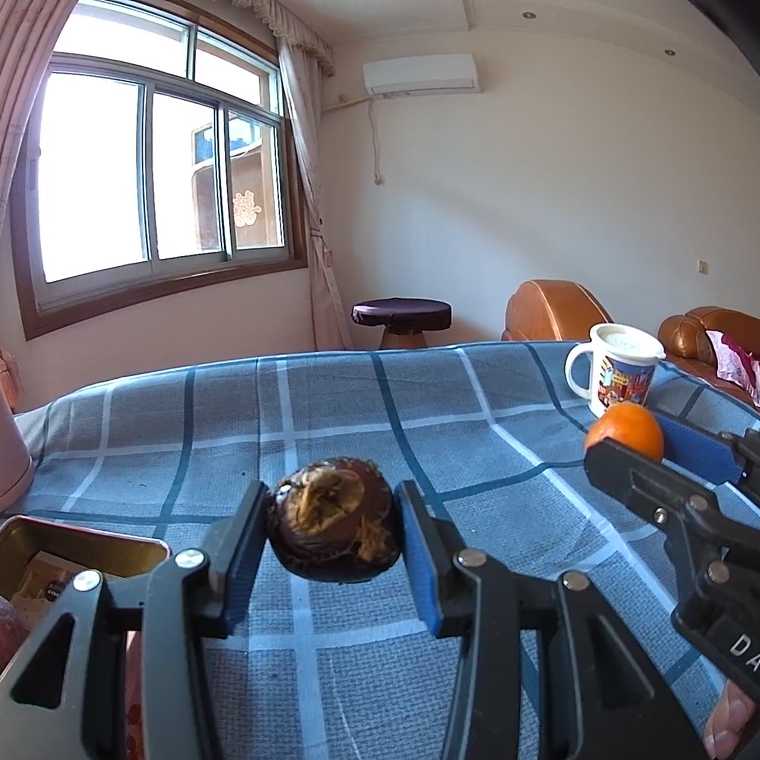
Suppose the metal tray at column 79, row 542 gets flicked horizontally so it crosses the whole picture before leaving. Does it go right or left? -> right
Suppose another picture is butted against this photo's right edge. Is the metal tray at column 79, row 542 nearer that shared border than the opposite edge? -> no
